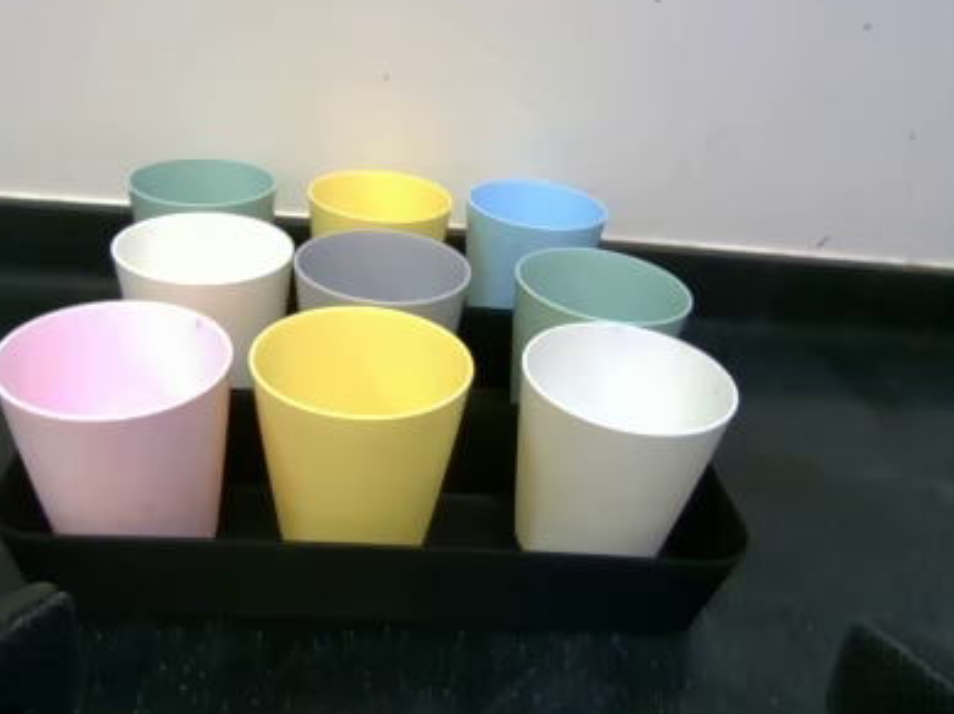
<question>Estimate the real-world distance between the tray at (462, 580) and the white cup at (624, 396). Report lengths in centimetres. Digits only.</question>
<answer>10</answer>
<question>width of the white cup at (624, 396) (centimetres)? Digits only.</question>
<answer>6</answer>
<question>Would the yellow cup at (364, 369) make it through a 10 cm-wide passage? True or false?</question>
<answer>True</answer>
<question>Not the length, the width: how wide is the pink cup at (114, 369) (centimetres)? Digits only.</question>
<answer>6</answer>
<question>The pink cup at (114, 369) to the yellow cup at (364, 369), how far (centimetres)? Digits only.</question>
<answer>9</answer>
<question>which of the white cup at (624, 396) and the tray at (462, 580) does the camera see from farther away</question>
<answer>white cup</answer>
